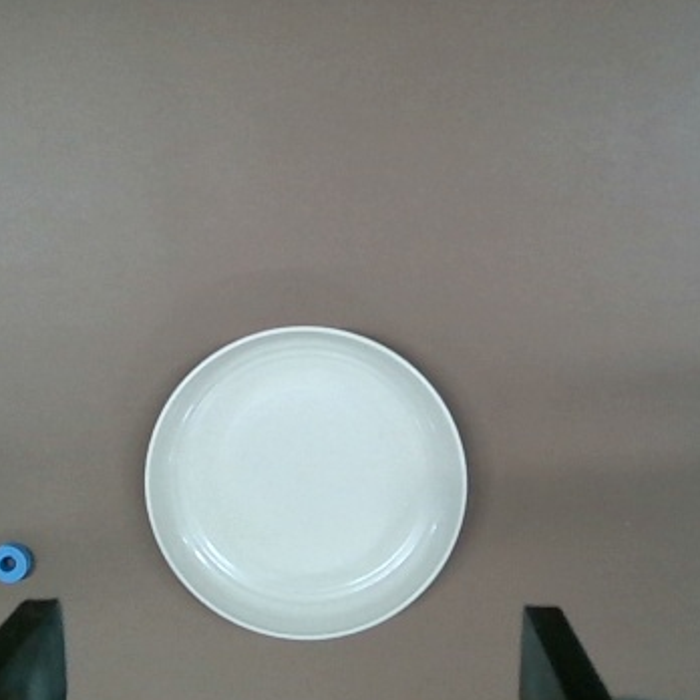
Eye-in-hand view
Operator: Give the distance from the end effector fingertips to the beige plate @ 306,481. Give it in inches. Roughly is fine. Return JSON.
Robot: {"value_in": 13}
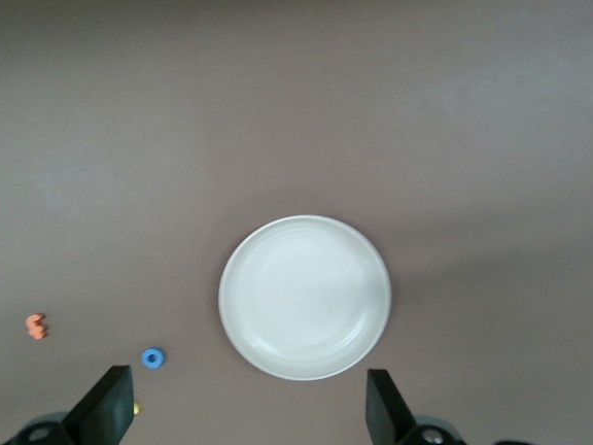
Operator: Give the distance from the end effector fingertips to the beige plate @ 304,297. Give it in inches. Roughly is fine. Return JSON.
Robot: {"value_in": 13}
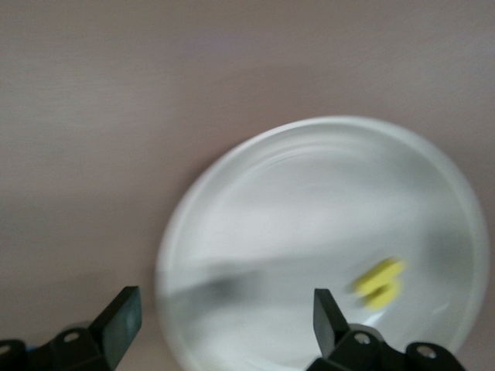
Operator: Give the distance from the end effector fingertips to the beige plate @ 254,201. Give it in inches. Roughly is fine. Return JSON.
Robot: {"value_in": 2}
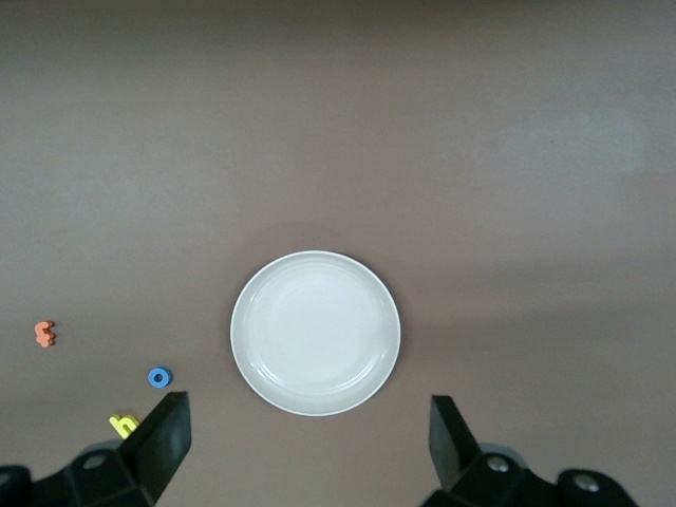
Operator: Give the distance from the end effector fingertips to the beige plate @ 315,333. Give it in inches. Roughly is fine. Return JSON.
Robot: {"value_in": 13}
